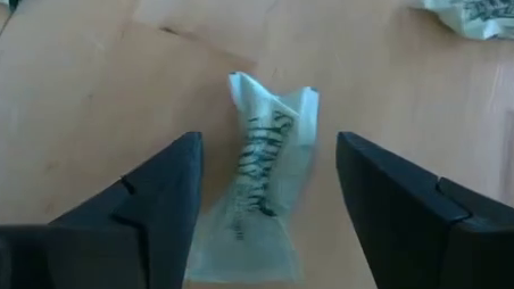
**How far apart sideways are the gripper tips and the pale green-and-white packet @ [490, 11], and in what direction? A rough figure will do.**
Looks like 0.08 m right.

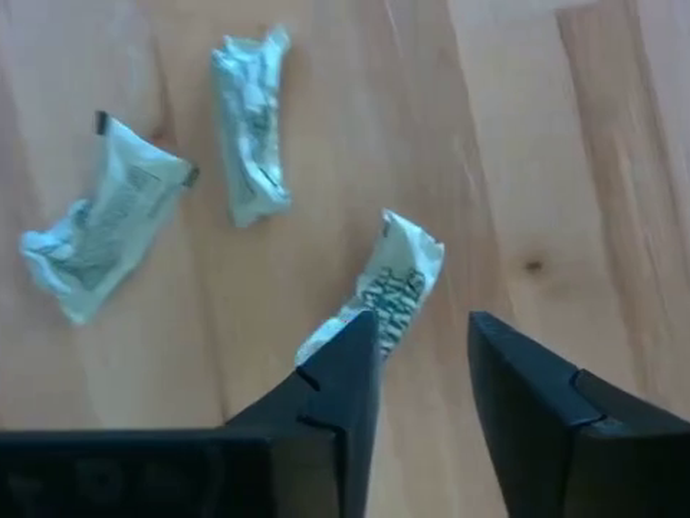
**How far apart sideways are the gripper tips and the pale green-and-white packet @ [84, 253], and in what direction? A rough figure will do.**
Looks like 0.10 m left.

